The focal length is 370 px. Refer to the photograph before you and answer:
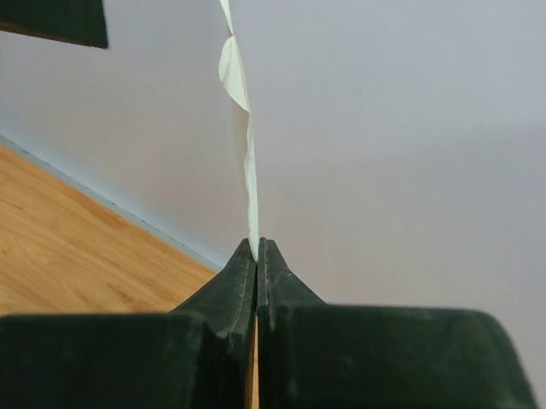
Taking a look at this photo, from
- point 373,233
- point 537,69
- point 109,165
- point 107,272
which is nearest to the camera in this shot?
point 537,69

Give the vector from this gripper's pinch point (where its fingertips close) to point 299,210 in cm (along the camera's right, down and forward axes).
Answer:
(5.3, -0.7, 43.8)

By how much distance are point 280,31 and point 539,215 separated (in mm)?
429

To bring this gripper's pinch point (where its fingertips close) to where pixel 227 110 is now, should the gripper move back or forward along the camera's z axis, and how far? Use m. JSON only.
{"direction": "forward", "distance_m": 0.385}

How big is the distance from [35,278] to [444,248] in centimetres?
58.7

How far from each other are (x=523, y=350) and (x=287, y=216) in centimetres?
45.2

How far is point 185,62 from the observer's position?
513mm

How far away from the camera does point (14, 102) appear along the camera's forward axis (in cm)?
60.5

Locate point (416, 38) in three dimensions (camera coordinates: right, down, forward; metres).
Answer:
(0.173, -0.200, 0.445)

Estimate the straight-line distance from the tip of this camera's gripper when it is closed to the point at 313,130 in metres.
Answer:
0.40

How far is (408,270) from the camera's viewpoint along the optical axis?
1.960 ft

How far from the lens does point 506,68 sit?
1.451 ft

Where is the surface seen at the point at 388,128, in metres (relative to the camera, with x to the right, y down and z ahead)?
(0.155, -0.103, 0.500)

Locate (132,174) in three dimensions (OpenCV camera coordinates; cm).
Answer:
(-24.3, -5.2, 62.1)

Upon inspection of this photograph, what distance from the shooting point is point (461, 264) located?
1.876 ft

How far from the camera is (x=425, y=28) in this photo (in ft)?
1.44

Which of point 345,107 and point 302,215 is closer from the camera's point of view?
point 345,107

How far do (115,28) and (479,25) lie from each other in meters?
0.47

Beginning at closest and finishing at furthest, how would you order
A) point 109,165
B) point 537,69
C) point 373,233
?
point 537,69, point 373,233, point 109,165

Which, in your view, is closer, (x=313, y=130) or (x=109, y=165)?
(x=313, y=130)

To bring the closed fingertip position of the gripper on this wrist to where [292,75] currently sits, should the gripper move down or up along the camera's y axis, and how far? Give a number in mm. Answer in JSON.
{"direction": "up", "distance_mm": 191}

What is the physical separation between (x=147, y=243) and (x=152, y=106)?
227 millimetres

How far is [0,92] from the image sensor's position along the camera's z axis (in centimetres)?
60.1

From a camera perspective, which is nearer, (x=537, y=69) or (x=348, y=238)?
(x=537, y=69)

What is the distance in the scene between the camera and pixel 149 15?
49.3cm

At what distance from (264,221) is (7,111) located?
1.614 ft

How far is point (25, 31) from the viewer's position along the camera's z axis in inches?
3.21
